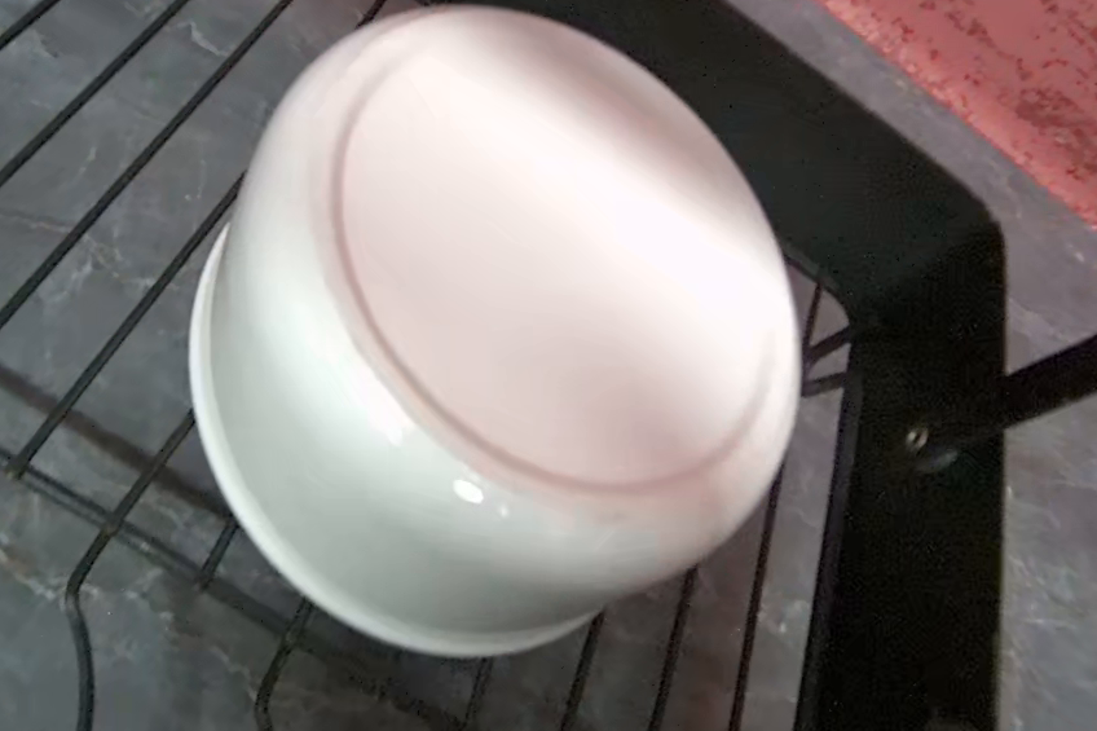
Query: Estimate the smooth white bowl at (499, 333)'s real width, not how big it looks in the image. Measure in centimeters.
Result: 10.9
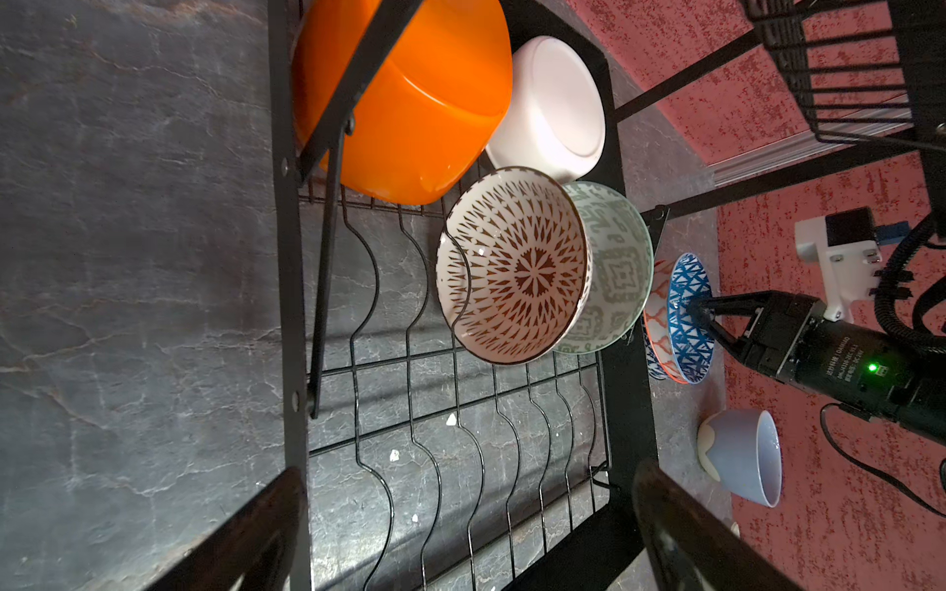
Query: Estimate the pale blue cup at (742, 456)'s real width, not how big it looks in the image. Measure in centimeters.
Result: 12.6
